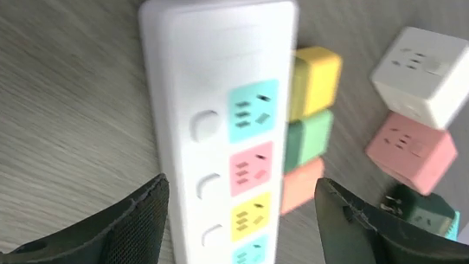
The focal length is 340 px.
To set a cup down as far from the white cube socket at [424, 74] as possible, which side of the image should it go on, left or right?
left
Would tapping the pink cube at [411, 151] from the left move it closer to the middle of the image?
no
